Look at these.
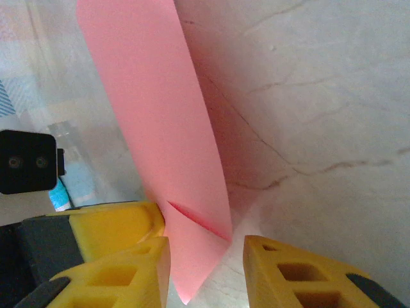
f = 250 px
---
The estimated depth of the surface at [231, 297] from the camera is 14 cm.
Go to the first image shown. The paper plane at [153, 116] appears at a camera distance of 12 cm.
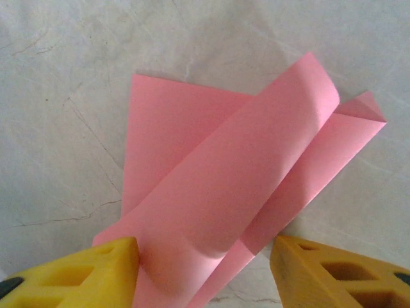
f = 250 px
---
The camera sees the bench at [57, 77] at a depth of 12 cm.
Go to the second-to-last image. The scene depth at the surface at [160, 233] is 15 cm.
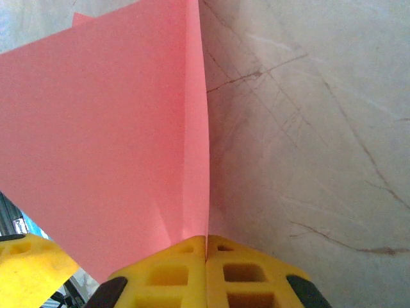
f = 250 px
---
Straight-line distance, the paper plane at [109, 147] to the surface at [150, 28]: 5 cm.
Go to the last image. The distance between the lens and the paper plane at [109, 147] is 11 cm.
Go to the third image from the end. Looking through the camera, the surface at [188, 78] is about 9 cm away.
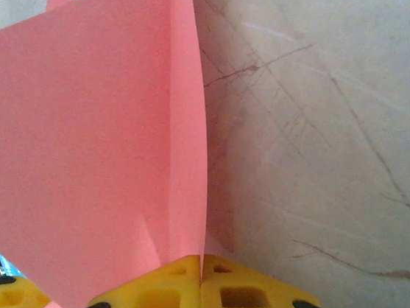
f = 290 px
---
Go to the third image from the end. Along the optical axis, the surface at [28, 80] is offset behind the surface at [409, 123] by 6 cm.
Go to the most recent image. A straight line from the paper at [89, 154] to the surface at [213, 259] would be 6 cm long.
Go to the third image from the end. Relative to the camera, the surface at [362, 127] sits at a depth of 7 cm.
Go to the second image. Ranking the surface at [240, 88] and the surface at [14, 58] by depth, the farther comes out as the surface at [14, 58].
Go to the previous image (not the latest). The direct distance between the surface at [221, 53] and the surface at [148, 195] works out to 7 cm.
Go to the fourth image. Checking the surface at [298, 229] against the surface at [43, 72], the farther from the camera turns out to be the surface at [43, 72].
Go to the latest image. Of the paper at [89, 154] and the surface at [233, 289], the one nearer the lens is the surface at [233, 289].
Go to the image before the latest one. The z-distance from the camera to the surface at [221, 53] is 8 cm.
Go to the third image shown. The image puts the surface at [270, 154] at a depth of 7 cm.
